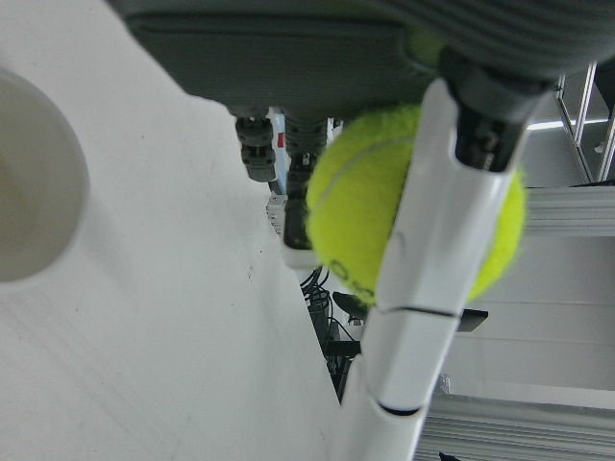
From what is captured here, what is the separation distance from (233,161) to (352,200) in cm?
48.8

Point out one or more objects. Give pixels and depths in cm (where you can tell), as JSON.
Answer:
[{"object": "cup", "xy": [34, 183]}, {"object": "tennis ball", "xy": [367, 202], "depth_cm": 10.9}, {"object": "white table", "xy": [172, 327], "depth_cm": 45.1}]

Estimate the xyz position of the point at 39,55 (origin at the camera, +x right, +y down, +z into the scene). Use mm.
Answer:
(-185, -120, 305)

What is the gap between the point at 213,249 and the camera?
1.734ft

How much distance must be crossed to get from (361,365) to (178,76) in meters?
0.08

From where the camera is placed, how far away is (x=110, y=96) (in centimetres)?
36.9

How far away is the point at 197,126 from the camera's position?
0.50 metres

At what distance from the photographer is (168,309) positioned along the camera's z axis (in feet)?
1.46

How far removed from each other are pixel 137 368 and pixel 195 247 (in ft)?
0.47

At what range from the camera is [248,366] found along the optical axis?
2.036 feet

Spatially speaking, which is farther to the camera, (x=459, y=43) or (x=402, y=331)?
(x=402, y=331)

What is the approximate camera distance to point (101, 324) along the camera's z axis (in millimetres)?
360

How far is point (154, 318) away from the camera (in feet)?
1.39

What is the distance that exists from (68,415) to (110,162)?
0.20m

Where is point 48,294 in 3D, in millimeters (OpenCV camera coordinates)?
(-183, 46, 312)

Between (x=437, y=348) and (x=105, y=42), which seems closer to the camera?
(x=437, y=348)

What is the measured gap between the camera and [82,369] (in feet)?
1.12

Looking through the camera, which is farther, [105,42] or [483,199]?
[105,42]
